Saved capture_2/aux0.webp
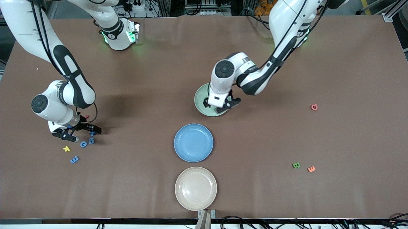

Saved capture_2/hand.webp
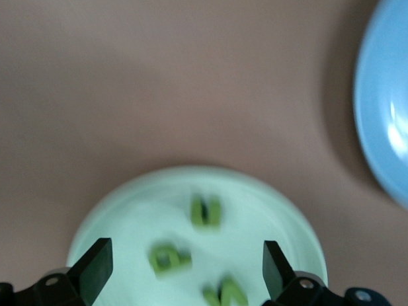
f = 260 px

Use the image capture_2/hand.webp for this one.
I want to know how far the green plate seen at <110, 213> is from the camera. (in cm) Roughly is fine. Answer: 19
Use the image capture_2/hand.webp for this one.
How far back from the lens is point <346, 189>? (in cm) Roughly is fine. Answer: 20
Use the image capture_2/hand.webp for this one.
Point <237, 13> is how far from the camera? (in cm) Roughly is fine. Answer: 18
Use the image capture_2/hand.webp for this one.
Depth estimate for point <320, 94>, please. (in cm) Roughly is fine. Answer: 19
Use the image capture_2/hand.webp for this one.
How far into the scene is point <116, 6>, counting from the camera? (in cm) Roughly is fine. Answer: 18
